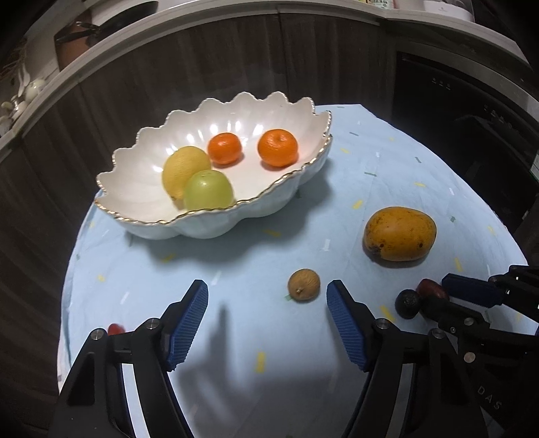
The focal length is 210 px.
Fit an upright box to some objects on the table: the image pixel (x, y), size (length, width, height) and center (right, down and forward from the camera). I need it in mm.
- brown longan fruit: [304, 284], [20, 18, 17], [24, 48, 138] mm

